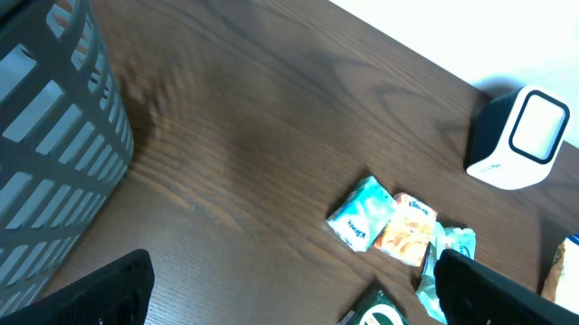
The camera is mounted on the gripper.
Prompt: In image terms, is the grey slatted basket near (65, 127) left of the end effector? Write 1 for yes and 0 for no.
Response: 1

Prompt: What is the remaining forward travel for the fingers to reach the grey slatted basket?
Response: 77 millimeters.

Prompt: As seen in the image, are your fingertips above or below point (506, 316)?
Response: Above.

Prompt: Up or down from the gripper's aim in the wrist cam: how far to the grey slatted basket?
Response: Up by 21 millimeters.

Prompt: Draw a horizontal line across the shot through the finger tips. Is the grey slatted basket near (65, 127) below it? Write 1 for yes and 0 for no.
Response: 0.

